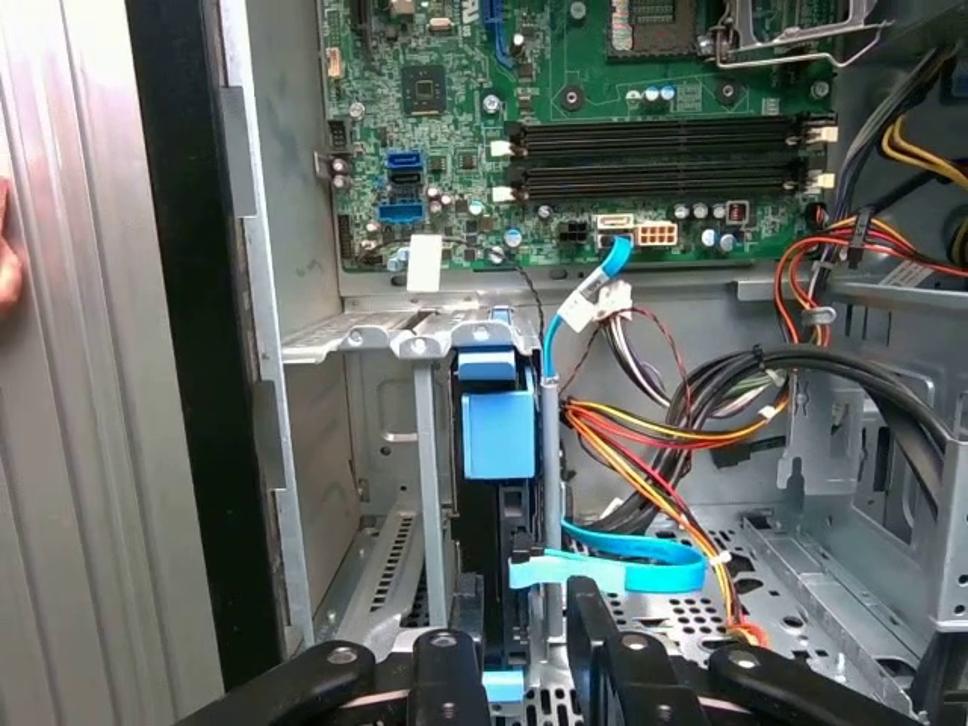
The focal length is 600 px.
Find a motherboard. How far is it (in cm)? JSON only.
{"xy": [607, 150], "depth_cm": 28.8}
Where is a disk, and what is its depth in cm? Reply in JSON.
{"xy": [498, 431], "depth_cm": 17.7}
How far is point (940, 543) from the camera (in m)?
0.179
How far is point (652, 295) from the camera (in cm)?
32.0
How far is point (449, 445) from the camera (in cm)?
18.7
